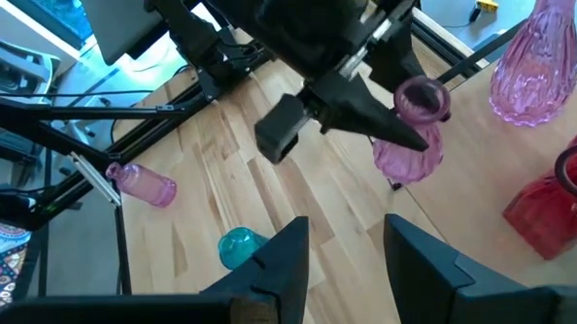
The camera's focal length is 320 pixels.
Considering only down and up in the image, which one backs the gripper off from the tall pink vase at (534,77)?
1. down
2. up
1.
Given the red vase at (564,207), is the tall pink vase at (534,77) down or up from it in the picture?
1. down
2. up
2.
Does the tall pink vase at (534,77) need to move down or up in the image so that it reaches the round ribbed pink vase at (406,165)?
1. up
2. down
2.
